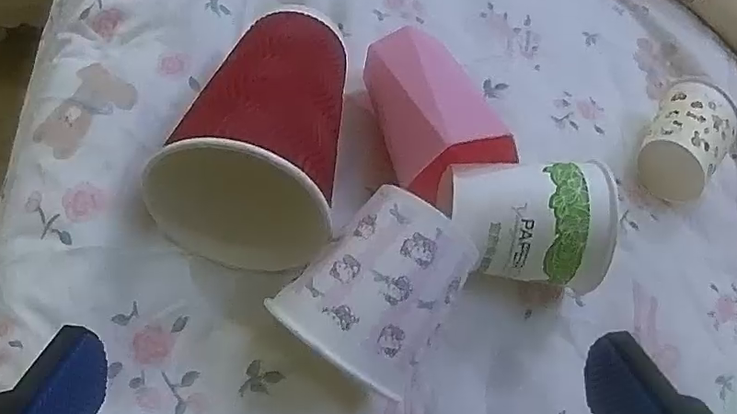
Question: Asked which side of the patterned white cup seen at 374,302 the red cup seen at 240,185 is on, which answer would be a lie, left or right?
Answer: Right

Question: If a laser pointer held at the red cup seen at 240,185 put its dot on the patterned white cup seen at 374,302, in which direction across the image was it shining, right or left?
Answer: Right

